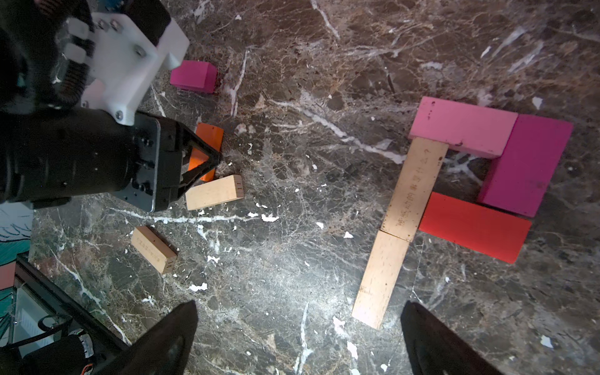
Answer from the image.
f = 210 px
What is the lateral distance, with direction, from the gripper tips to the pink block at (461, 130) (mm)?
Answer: Roughly 119 mm to the right for the pink block at (461, 130).
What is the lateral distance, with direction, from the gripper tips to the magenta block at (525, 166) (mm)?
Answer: Roughly 152 mm to the right for the magenta block at (525, 166).
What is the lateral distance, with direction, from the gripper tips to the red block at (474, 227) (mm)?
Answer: Roughly 126 mm to the right for the red block at (474, 227).
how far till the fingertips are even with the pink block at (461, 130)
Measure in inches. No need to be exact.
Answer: About 4 in.
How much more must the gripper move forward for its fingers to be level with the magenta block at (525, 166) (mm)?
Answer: That'd be 72 mm.
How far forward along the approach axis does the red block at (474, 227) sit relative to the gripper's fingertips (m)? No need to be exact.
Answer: 0.06 m.
